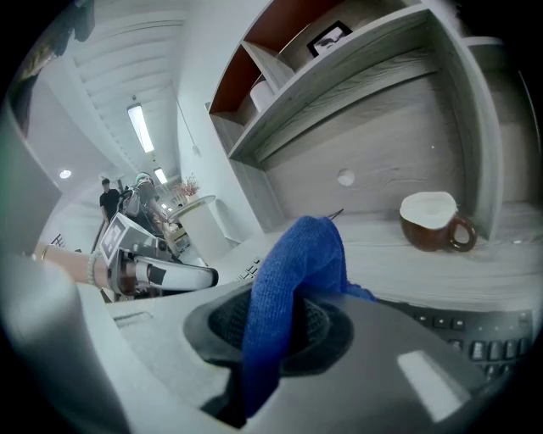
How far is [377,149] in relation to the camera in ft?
0.757

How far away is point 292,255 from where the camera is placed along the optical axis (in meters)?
0.087

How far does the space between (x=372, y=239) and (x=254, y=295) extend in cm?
25.8

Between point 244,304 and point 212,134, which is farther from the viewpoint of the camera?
point 212,134

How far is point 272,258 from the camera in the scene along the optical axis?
0.291ft

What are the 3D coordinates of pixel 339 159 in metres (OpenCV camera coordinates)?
(0.187, -0.157, 0.313)

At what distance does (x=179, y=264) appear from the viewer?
0.406ft

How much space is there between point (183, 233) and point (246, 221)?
40.20 inches

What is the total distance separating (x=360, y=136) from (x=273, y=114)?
0.718 feet

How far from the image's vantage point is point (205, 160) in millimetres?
1182

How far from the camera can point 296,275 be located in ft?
0.269

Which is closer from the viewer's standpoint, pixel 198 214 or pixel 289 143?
pixel 289 143

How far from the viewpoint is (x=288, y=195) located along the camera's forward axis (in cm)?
51.5

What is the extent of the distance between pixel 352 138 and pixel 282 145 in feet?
0.762

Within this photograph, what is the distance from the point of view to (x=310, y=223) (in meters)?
0.104

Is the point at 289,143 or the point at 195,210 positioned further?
the point at 195,210

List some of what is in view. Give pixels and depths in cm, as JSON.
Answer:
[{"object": "blue cloth", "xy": [293, 272], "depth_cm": 8.1}]

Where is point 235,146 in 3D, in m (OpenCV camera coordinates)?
(-0.122, -0.234, 0.385)
